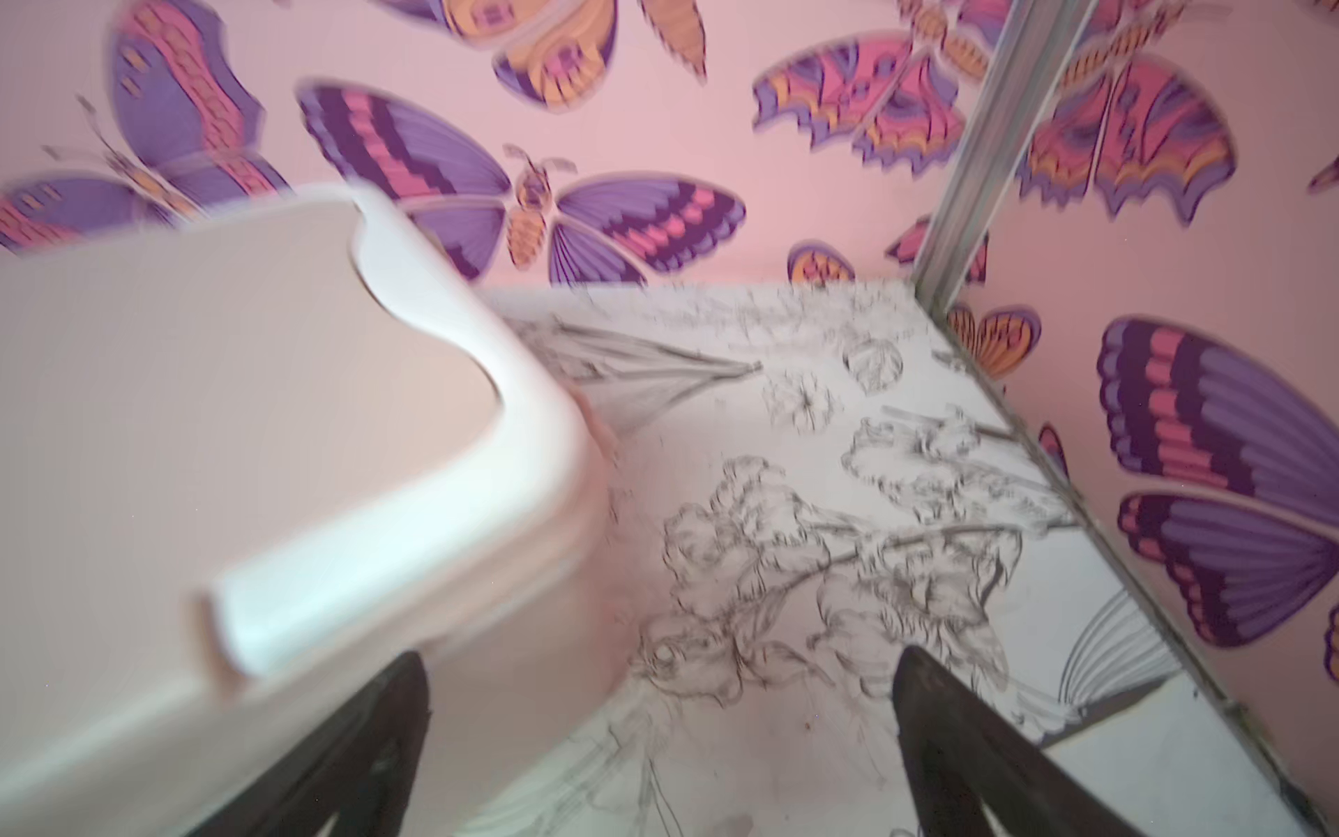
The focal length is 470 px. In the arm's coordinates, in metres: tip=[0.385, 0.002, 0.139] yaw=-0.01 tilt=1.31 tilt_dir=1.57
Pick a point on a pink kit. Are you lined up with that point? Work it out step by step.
Pink kit: pixel (253, 434)
Going straight down, the gripper lands at: (662, 821)
Error right in the picture ~ -0.095 m
Error up in the picture ~ 0.040 m
Picture right, in the arm's axes = (cos(yaw), sin(yaw)) = (cos(-0.01), sin(-0.01)) = (1.000, -0.010)
Picture up, in the arm's axes = (-sin(yaw), cos(yaw)) = (0.010, 1.000)
Move = error right * picture right + error up * picture up = -0.095 * (1.000, -0.010) + 0.040 * (0.010, 1.000) = (-0.095, 0.041) m
New position = tip + move = (0.385, 0.002) + (-0.095, 0.041) = (0.290, 0.043) m
Length of the move = sqrt((-0.095)**2 + 0.041**2) = 0.103 m
Lined up (within 0.02 m)? 0.103 >= 0.02, so no
